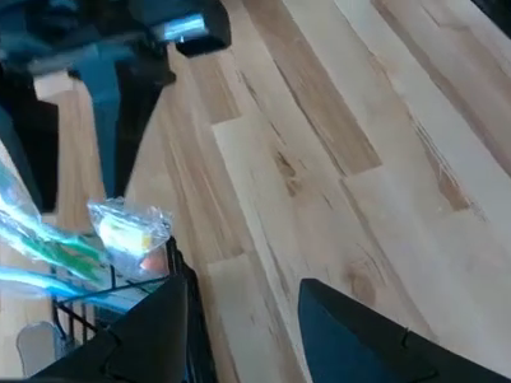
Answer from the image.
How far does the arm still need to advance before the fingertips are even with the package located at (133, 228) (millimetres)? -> 42 millimetres
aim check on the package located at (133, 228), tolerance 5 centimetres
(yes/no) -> yes
